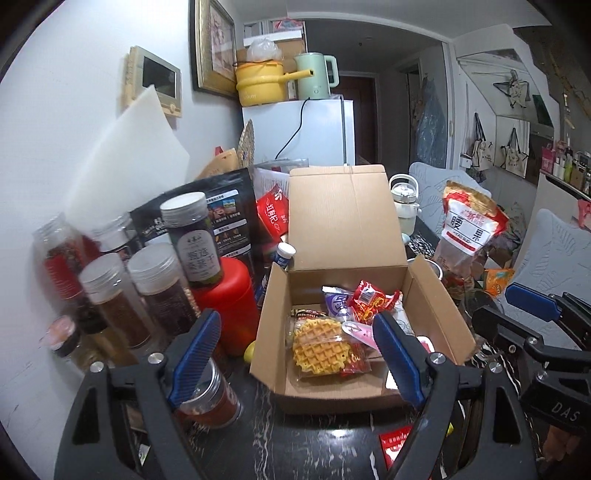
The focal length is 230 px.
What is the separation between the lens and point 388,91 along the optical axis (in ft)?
8.692

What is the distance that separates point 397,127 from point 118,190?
3530 mm

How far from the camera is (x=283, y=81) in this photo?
2.618ft

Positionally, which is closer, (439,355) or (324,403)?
(439,355)

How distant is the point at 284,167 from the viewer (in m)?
0.589

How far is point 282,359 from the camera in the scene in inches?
11.38

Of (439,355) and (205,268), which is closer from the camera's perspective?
(439,355)

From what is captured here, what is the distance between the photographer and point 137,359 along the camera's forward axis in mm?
221

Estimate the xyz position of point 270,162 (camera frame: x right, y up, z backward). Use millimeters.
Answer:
(-69, 246, -605)

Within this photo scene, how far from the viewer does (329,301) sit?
1.295ft

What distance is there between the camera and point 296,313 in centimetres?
39.8

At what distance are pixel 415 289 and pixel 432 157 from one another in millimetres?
1998

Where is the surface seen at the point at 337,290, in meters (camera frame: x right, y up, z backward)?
(0.080, -0.076, -0.412)

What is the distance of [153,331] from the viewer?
0.747ft

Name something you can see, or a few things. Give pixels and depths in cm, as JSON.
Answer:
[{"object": "snack-filled cardboard box", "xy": [432, 295], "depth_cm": 31.0}]

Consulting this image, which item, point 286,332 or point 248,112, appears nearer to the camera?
point 286,332

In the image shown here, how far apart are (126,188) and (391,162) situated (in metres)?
3.642

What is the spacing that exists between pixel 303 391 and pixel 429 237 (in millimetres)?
620
